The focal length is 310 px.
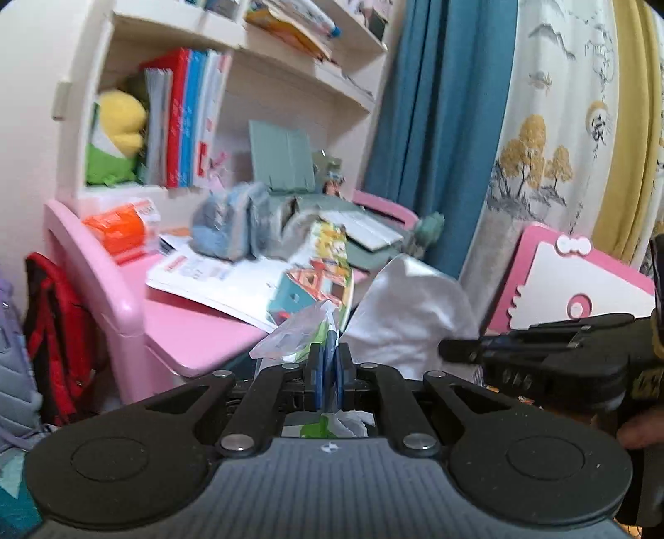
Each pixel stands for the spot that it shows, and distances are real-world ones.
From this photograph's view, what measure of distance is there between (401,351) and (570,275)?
3.462ft

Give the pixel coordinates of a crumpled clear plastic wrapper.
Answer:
[297, 336]

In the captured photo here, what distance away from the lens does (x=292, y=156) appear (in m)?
0.916

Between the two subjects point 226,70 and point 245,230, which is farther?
point 226,70

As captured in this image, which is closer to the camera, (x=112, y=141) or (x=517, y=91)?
(x=112, y=141)

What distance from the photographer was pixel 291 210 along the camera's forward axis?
488mm

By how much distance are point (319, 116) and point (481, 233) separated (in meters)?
0.776

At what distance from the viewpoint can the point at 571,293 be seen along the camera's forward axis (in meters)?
0.884

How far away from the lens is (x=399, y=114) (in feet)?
3.536

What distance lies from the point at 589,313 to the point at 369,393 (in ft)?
3.990

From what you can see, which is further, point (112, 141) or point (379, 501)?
point (112, 141)

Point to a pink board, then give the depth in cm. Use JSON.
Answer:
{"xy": [581, 282], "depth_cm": 86.2}

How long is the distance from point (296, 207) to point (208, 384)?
18.22 inches

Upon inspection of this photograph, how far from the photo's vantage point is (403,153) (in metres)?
1.143

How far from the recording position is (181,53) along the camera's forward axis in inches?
15.71

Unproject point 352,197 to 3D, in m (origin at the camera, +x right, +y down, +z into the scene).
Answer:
(0.100, -0.330, 1.271)

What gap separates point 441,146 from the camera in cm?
105.6

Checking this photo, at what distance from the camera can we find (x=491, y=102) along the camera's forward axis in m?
0.898

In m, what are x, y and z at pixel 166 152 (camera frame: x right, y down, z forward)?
(-0.301, -0.230, 0.489)
